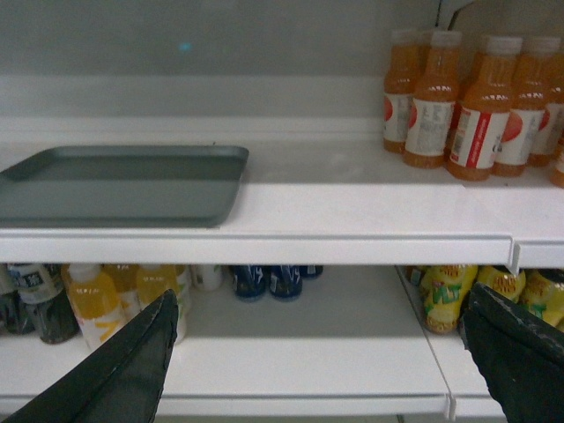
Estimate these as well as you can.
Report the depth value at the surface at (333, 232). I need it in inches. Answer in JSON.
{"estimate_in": 16.1}

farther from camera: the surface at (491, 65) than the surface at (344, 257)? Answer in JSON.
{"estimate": true}

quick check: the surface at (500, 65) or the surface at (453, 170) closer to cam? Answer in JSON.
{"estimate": "surface at (500, 65)"}

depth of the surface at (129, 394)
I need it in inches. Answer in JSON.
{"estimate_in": 2.9}

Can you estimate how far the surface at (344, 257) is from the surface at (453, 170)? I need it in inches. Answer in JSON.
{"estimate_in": 10.8}

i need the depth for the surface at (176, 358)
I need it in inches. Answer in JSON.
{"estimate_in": 23.8}

